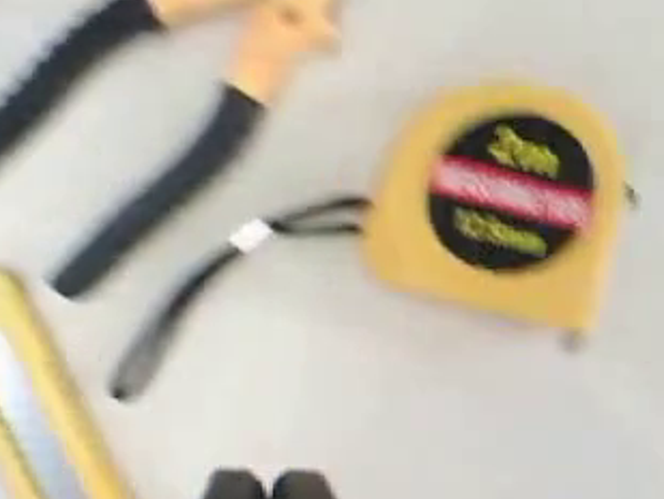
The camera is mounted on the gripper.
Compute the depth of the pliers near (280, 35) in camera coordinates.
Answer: ~25.9 cm
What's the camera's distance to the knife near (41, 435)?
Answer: ~25.9 cm
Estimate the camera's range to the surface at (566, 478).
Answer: ~28.0 cm
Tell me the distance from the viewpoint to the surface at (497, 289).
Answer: ~26.1 cm
